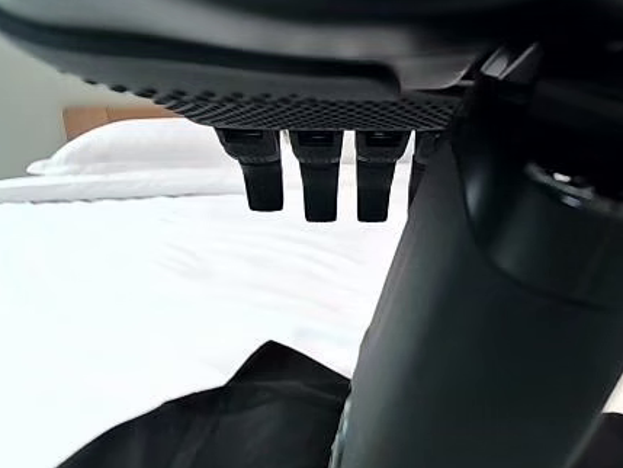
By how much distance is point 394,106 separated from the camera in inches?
2.97

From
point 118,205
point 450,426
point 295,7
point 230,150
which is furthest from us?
point 118,205

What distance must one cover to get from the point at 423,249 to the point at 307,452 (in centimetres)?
7.2

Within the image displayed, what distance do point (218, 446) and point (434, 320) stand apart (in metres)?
0.076

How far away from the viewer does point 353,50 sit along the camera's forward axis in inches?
2.30

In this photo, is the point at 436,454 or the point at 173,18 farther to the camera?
the point at 436,454

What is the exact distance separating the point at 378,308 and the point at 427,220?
0.076 feet

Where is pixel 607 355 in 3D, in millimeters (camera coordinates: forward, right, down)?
(61, 43, 18)

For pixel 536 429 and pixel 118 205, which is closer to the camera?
pixel 536 429

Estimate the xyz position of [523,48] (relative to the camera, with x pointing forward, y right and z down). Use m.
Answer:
(0.055, 0.028, -0.025)

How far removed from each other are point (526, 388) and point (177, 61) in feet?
0.228

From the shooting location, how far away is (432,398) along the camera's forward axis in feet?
0.242

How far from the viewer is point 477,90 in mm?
64

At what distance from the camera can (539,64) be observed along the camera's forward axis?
57 millimetres

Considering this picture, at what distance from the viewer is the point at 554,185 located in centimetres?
5.7

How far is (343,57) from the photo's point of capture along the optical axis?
2.36 inches

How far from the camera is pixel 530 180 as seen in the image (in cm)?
5.7

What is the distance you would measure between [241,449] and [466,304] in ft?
0.250

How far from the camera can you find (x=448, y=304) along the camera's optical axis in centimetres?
6.8

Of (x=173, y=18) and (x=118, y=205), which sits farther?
(x=118, y=205)

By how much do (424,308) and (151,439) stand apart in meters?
0.121

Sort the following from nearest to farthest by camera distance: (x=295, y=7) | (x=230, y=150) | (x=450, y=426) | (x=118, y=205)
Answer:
(x=295, y=7)
(x=450, y=426)
(x=230, y=150)
(x=118, y=205)

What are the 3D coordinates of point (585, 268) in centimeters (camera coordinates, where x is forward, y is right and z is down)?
(5.6, 3.7, 0.5)
